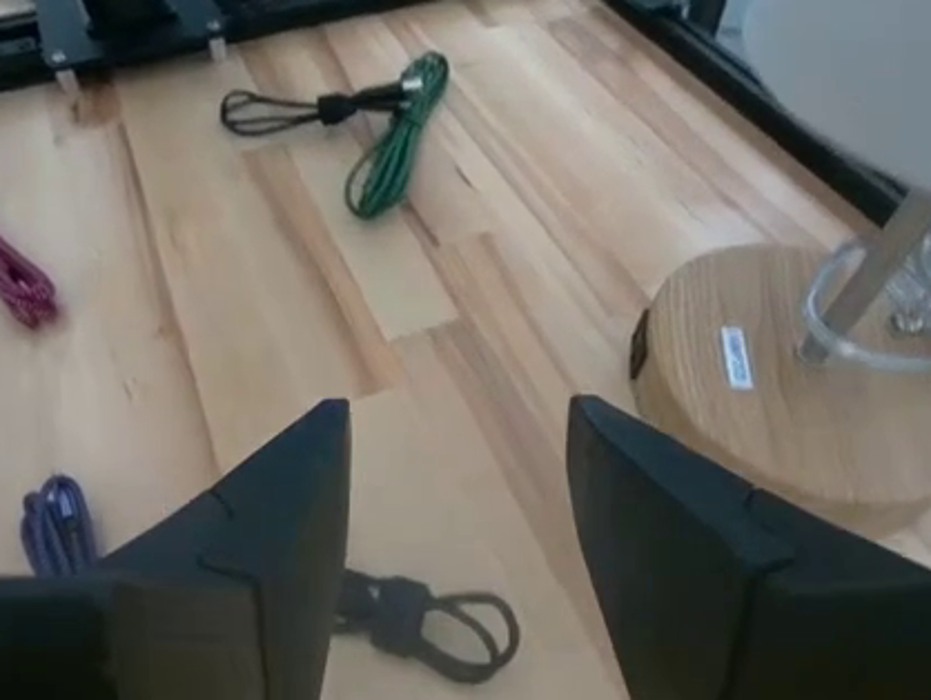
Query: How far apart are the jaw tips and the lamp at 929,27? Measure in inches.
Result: 5.7 inches.
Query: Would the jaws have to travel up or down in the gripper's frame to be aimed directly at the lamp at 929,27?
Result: Up.
